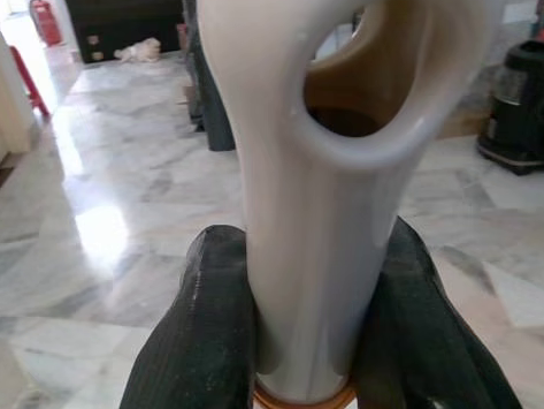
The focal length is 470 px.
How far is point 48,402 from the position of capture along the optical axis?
3.378ft

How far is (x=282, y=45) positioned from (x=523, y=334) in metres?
1.223

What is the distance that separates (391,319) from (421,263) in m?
0.015

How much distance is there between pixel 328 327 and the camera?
7.3 cm

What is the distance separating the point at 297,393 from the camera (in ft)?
0.282

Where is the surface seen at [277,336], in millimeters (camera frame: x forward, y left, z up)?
(75, -1, -21)

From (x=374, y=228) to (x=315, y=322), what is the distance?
1.8cm

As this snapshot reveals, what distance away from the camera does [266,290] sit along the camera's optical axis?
0.071m

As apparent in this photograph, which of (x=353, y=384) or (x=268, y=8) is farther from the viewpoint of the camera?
(x=353, y=384)

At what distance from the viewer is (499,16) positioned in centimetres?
6.5

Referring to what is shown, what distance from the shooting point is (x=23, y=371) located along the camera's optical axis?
1.109 meters

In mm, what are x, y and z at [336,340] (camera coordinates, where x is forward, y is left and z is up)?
(75, -10, -22)

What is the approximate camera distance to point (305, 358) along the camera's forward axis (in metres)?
0.078

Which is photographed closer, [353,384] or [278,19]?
[278,19]

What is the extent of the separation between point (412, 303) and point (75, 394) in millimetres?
1157

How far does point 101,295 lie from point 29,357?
245mm

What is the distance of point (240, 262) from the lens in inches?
3.05

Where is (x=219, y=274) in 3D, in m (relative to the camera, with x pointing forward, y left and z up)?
(0.074, 0.008, -0.011)

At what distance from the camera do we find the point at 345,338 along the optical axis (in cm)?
7.6
